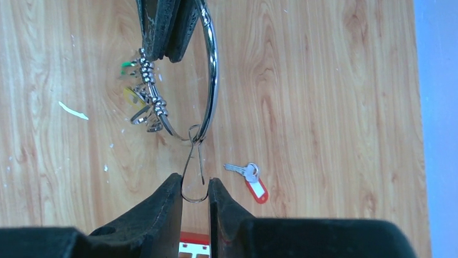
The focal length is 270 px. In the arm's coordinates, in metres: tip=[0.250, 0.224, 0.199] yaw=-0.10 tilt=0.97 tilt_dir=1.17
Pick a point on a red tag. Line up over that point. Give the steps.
Red tag: at (258, 190)
Where the gripper would land: (140, 168)
Error right in the image: about 0.161 m
Error up in the image: about -0.033 m
Image right, in the arm's axes = (cos(yaw), sin(yaw)) = (cos(-0.10), sin(-0.10)) = (0.995, -0.100)
Image up, in the arm's axes = (-sin(yaw), cos(yaw)) = (0.100, 0.995)
Move = error right * image right + error up * image up = 0.161 * (0.995, -0.100) + (-0.033) * (0.100, 0.995) = (0.157, -0.049) m
Target = tip + move = (0.250, 0.224) + (0.157, -0.049) = (0.407, 0.175) m
Length of the move = sqrt(0.157^2 + (-0.049)^2) = 0.164 m
Lined up before the move (within 0.02 m)? 0.164 >= 0.02, so no
